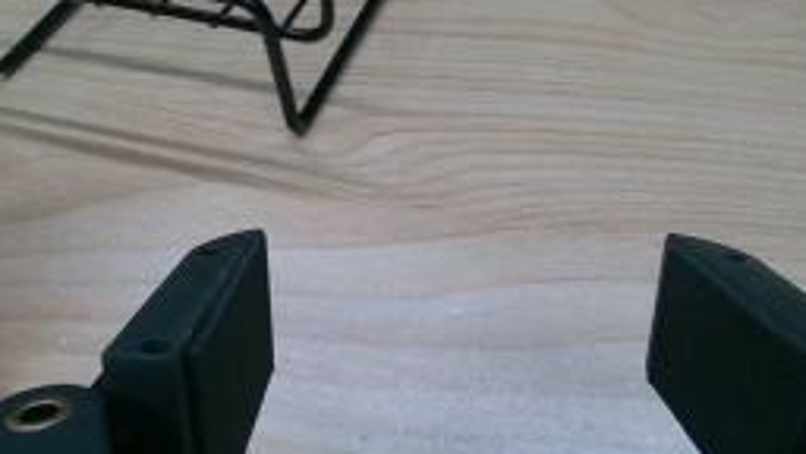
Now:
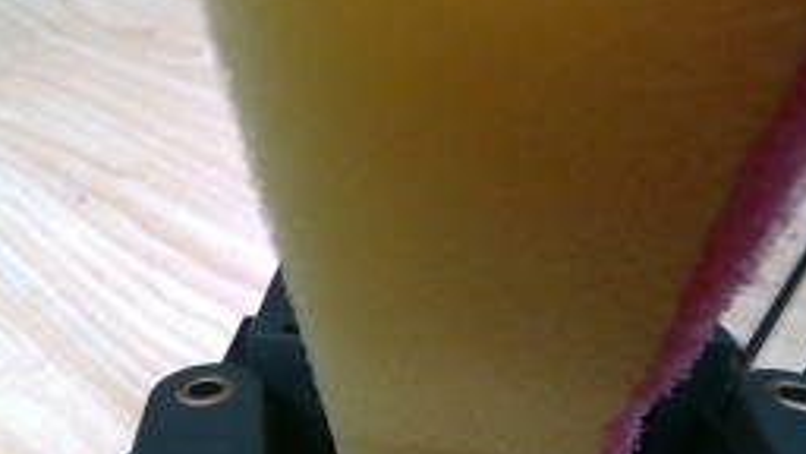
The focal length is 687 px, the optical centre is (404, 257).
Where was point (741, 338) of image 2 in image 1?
[338, 45]
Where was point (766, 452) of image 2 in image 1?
on the gripper
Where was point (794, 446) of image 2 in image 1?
on the gripper
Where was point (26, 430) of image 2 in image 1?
out of view
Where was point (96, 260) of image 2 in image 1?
out of view
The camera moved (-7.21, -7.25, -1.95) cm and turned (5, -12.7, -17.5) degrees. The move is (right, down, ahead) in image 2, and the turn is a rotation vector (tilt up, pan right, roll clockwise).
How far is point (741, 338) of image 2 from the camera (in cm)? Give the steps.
In image 1: (338, 45)
Lens distortion: small
Corrected for the turn = (338, 45) rotated by (-5, 12.7, 17.5) degrees = (546, 119)
Disparity in y = 119 - 338 = -219 px
Pixels from centre = 119 - 257 = -138 px
Depth = (focal length * move down - pixels from centre * move ahead) / disparity = (687 * (-7.25) - (-138) * (-1.95)) / (-219) = (-4980.75 - 269.1) / (-219) = -5249.85 / (-219) = 24.0 cm
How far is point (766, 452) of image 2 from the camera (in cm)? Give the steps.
In image 1: it moves with the camera, so can't triangulate
Depth ≈ 6.5 cm
